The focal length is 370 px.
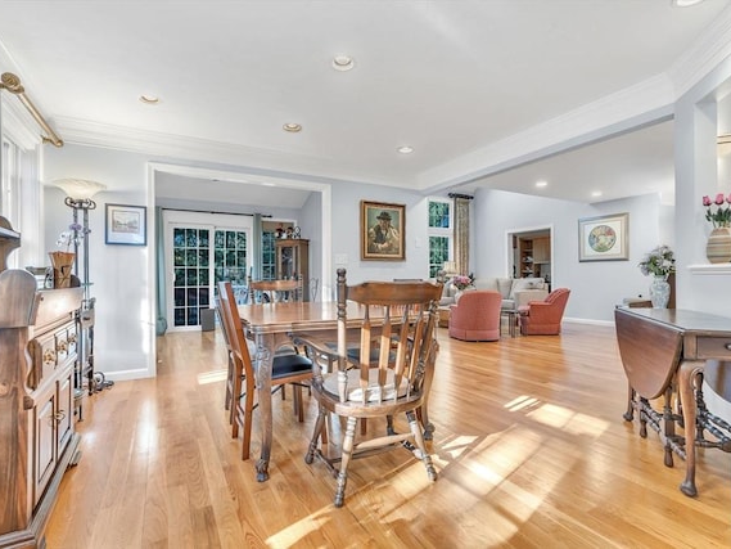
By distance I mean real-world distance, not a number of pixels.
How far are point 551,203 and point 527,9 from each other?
21.8ft

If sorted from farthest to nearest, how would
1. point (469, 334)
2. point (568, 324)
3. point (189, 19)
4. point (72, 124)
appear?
1. point (568, 324)
2. point (469, 334)
3. point (72, 124)
4. point (189, 19)

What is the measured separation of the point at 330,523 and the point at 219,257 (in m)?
5.92

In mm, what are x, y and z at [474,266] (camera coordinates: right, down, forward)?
(2721, -188, 9117)

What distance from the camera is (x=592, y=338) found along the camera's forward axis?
17.7 feet

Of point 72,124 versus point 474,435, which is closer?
point 474,435

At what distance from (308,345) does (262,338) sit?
224mm

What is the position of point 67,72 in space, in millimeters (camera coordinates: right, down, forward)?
(-2026, -1374, 2574)

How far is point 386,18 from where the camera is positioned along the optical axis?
2.02 metres

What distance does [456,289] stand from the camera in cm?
712

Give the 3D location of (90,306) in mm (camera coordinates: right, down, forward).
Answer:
(-2190, 257, 3011)

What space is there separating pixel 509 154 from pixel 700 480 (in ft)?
10.1

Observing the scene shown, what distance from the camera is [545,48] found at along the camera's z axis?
2.27 metres

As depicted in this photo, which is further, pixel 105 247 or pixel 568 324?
pixel 568 324

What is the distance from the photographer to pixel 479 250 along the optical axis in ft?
29.8

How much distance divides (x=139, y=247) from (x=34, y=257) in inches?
30.2

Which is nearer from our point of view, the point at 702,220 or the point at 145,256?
the point at 702,220

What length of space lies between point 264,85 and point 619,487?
320 centimetres

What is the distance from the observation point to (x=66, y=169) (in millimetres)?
3422

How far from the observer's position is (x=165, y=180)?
228 inches

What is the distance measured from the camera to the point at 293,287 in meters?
3.27

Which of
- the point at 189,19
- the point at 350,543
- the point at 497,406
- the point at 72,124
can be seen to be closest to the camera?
the point at 350,543

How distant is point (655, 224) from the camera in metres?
6.31
